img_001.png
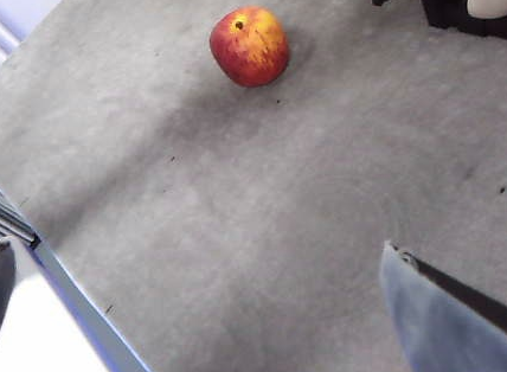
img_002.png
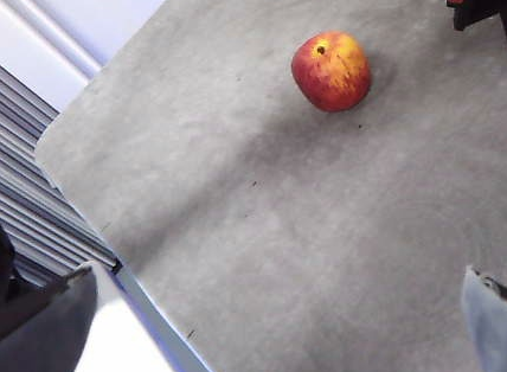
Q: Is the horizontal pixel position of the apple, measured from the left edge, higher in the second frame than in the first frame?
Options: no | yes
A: yes
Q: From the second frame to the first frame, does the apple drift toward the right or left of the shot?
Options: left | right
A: left
